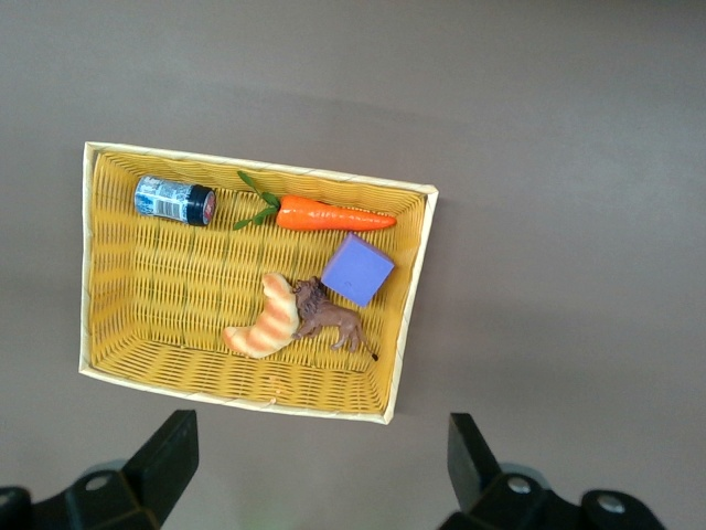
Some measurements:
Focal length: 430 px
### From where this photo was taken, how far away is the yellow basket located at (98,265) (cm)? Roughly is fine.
Somewhere near 51 centimeters.

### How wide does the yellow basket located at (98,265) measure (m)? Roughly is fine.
Approximately 0.38 meters.

